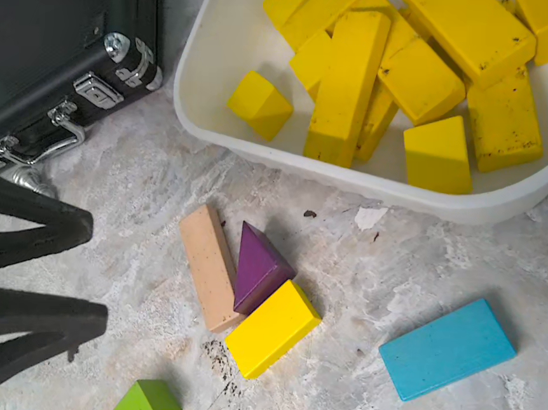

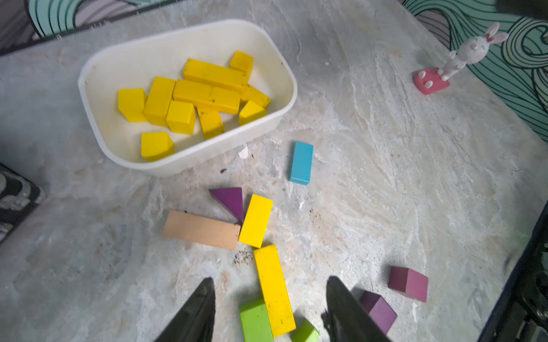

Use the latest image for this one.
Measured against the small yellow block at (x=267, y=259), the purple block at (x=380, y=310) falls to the right in the image.
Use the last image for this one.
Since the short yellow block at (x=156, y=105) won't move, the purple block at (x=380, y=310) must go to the left in the image to meet it.
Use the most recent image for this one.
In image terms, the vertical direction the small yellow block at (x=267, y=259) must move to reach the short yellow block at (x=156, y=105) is up.
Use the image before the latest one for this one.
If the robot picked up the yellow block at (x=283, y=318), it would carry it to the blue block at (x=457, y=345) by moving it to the right in the frame.
